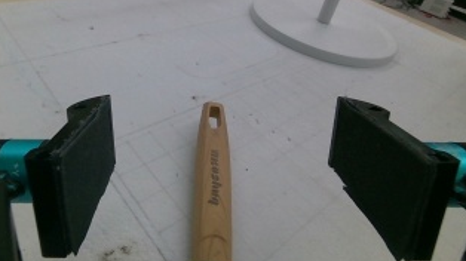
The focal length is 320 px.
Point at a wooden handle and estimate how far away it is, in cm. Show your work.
Location: (212, 181)
Edge pixels: (195, 190), (230, 190)
Span in the image = 230 - 195 = 35 px
Physical span: about 2.1 cm
Distance from the camera = focal length * physical span / span in the image = 320 * 2.1 / 35 = 19.2 cm
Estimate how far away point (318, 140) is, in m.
0.274
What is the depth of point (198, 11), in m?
0.445
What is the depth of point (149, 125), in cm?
25.6
